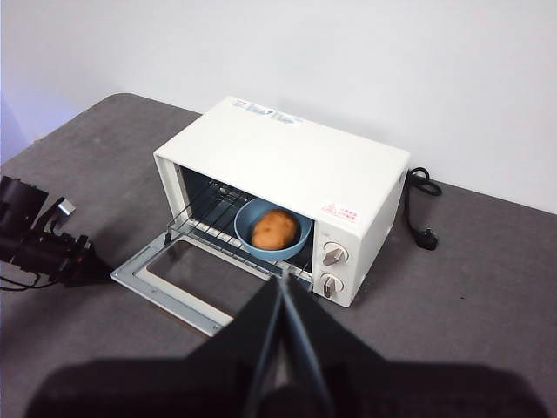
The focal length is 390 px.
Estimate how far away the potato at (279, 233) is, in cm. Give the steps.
Actual size ≈ 6.2 cm
Edges: (257, 223), (293, 240)
Apparent size = √((293 − 257)² + (240 − 223)²) = 40 px
Depth = focal length × actual size ÷ apparent size = 390 × 6.2 ÷ 40 = 60.5 cm
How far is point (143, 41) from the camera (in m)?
1.00
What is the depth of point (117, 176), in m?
0.90
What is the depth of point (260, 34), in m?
0.85
